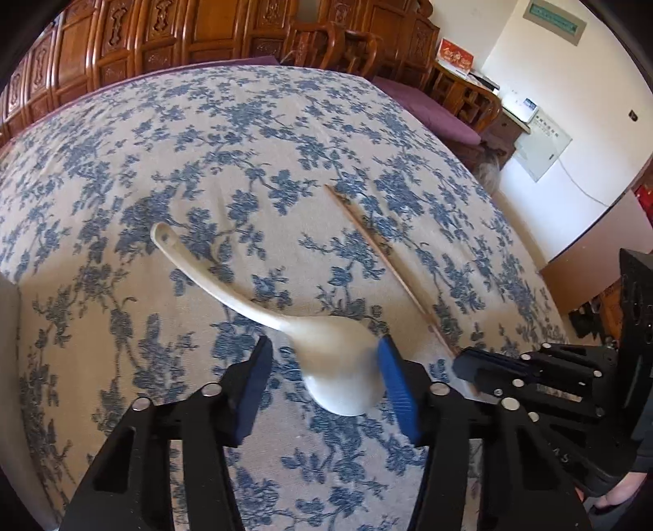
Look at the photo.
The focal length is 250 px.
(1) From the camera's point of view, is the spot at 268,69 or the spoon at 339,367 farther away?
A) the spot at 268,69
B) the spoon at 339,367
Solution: A) the spot at 268,69
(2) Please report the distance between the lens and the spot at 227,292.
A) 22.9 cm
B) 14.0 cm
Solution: B) 14.0 cm
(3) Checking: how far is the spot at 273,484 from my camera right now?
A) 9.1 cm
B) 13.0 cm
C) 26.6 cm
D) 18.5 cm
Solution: A) 9.1 cm
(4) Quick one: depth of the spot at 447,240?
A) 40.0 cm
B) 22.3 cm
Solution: B) 22.3 cm
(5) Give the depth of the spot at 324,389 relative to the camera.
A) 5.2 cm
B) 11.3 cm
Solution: B) 11.3 cm
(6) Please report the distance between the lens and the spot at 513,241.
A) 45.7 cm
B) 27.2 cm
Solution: B) 27.2 cm
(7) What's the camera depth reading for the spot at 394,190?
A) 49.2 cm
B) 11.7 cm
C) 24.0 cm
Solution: C) 24.0 cm
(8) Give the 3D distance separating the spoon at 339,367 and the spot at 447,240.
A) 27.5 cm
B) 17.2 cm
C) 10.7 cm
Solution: B) 17.2 cm
